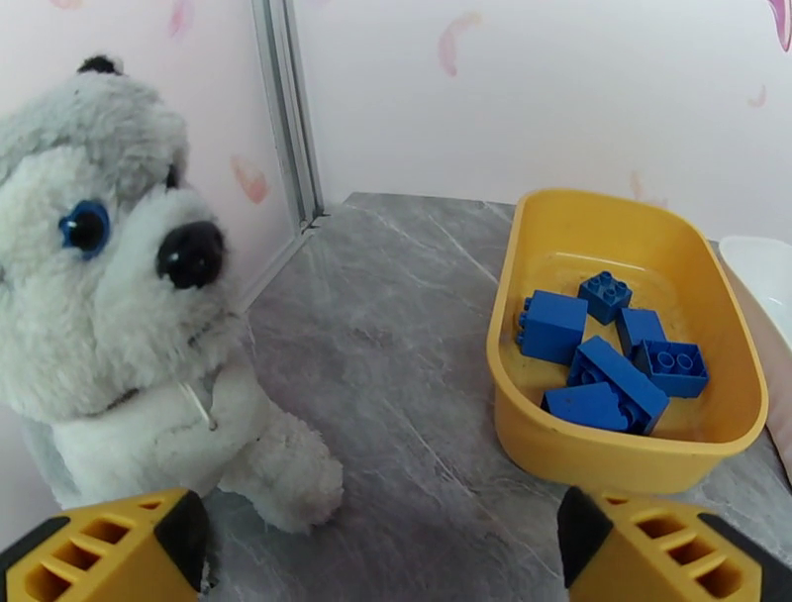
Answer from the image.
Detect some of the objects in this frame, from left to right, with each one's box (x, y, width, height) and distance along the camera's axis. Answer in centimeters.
gray white plush dog: [0, 55, 343, 477], 9.0 cm
yellow plastic bin: [487, 189, 281, 305], 33.3 cm
blue toy brick: [516, 290, 71, 75], 23.8 cm
blue toy brick: [542, 382, 87, 50], 18.6 cm
blue toy brick: [567, 337, 102, 97], 21.0 cm
blue toy brick: [577, 271, 56, 54], 26.7 cm
blue toy brick: [616, 308, 50, 52], 24.7 cm
blue toy brick: [635, 341, 74, 57], 21.0 cm

